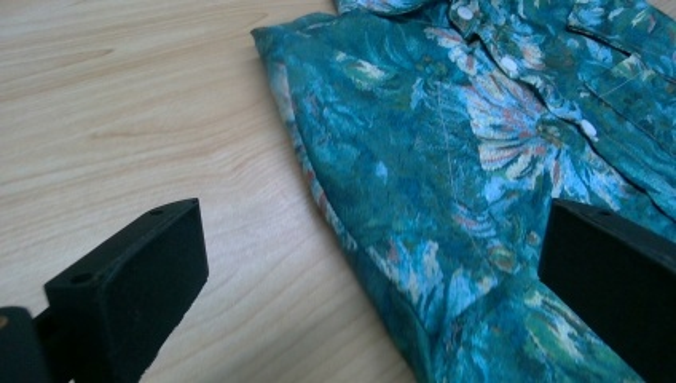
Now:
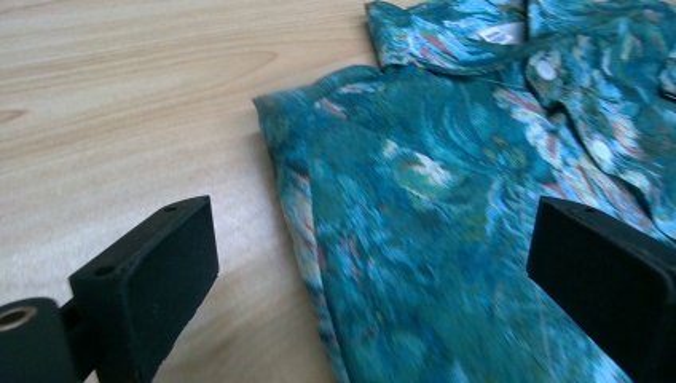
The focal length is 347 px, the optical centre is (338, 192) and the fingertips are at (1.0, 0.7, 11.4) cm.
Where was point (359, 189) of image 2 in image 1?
[318, 71]
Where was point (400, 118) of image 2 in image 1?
[351, 43]
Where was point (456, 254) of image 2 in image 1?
[386, 115]
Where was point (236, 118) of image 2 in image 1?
[242, 51]
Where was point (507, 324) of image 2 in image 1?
[422, 154]
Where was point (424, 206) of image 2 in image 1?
[364, 88]
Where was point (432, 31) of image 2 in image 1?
out of view
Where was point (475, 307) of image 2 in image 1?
[399, 143]
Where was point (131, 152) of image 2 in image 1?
[178, 70]
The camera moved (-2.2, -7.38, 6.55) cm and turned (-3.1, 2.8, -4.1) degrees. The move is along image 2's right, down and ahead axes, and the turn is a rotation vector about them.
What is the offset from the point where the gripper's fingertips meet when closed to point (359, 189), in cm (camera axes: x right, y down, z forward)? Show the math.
In image 1: (318, 71)
Lens distortion: small
Without the rotation = (318, 71) rotated by (3.1, -2.8, 4.1) degrees = (310, 47)
Disparity in y = 47 - 189 = -142 px
Pixels from centre = 47 - 192 = -145 px
Depth = (focal length * move down - pixels from centre * move ahead) / disparity = (347 * (-7.38) - (-145) * 6.55) / (-142) = (-2560.86 - (-949.75)) / (-142) = -1611.11 / (-142) = 11.3 cm
Right of the camera = (x - centre x) * depth / focal length = (359 - 338) * 11.3 / 347 = 0.7 cm
Down from the camera = (y - centre y) * depth / focal length = (189 - 192) * 11.3 / 347 = -0.1 cm
From the fingertips = (right, down, depth) - fingertips = (0.7, -0.1, 11.3) - (1.0, 0.7, 11.4) = (-0.3, -0.8, -0.1) cm
If I closed now, would that point be between the fingertips? yes
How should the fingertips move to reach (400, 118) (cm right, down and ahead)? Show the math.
In image 1: (351, 43)
Lens distortion: small
Without the rotation = (351, 43) rotated by (3.1, -2.8, 4.1) degrees = (346, 21)
Disparity in y = 21 - 118 = -97 px
Pixels from centre = 21 - 192 = -171 px
Depth = (focal length * move down - pixels from centre * move ahead) / disparity = (347 * (-7.38) - (-171) * 6.55) / (-97) = (-2560.86 - (-1120.05)) / (-97) = -1440.81 / (-97) = 14.9 cm
Right of the camera = (x - centre x) * depth / focal length = (400 - 338) * 14.9 / 347 = 2.7 cm
Down from the camera = (y - centre y) * depth / focal length = (118 - 192) * 14.9 / 347 = -3.2 cm
From the fingertips = (right, down, depth) - fingertips = (2.7, -3.2, 14.9) - (1.0, 0.7, 11.4) = (1.7, -3.9, 3.5) cm
If I closed now, would that point be between the fingertips? no
